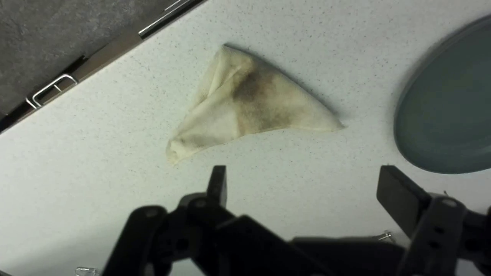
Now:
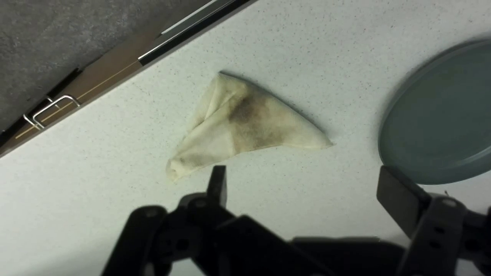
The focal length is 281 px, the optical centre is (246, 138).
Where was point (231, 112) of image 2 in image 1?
[235, 89]
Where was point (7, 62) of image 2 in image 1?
[14, 50]
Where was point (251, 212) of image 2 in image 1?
[255, 201]
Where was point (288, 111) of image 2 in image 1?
[296, 90]
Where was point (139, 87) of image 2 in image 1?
[138, 61]
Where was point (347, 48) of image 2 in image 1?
[363, 19]
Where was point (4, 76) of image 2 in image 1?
[11, 64]
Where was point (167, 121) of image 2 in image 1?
[168, 99]
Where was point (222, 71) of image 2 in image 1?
[226, 44]
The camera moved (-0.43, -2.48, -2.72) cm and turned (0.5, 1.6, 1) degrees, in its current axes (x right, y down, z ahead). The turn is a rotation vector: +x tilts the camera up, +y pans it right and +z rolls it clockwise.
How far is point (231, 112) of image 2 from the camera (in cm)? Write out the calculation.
In image 1: (235, 89)
Lens distortion: small
Without the rotation = (235, 89) rotated by (-0.5, -1.6, -1) degrees = (226, 92)
Parallax in y = 92 - 112 = -20 px
Pixels from centre = 92 - 138 = -46 px
Depth = (focal length * move down - pixels from centre * move ahead) / parallax = (281 * (-2.48) - (-46) * (-2.72)) / (-20) = (-696.88 - 125.12) / (-20) = -822 / (-20) = 41.1 cm
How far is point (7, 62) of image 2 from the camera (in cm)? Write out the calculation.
In image 1: (14, 50)
Lens distortion: small
Without the rotation = (14, 50) rotated by (-0.5, -1.6, -1) degrees = (0, 55)
Parallax in x = 0 - 7 = -7 px, too small to triangulate
Depth by eye: about 123.2 cm
